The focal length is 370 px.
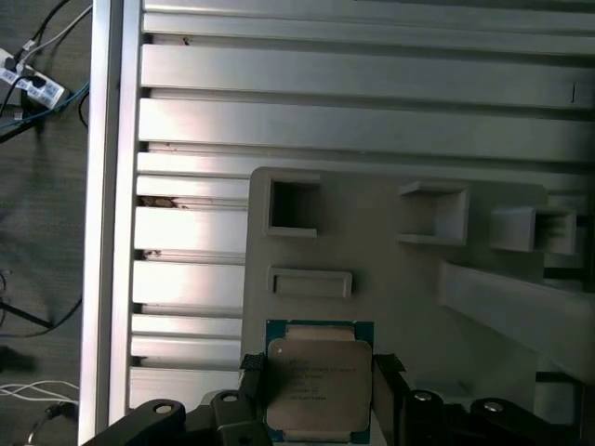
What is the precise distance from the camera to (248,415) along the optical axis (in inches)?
3.82

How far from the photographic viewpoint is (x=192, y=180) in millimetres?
266

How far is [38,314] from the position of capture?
3.560 feet

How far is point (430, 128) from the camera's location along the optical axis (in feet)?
0.88

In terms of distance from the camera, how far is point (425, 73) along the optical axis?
266mm

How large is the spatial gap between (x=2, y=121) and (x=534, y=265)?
4.245 ft

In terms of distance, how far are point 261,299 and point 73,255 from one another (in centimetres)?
104.1

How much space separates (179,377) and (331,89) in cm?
23.8

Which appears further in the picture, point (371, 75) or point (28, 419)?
point (28, 419)

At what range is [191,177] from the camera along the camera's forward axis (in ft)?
0.87

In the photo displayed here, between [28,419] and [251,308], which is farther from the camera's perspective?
[28,419]

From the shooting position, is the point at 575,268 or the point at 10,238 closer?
the point at 575,268

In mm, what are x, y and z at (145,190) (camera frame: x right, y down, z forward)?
(-110, -27, 265)

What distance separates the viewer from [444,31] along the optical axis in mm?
265

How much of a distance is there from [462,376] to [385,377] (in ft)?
0.57

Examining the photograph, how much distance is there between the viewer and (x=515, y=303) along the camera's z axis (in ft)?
0.56

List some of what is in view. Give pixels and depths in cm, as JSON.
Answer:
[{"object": "grey plastic slotted tray", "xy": [408, 288], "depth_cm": 26.3}]

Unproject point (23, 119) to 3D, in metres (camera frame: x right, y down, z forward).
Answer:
(-0.756, -0.299, 1.004)
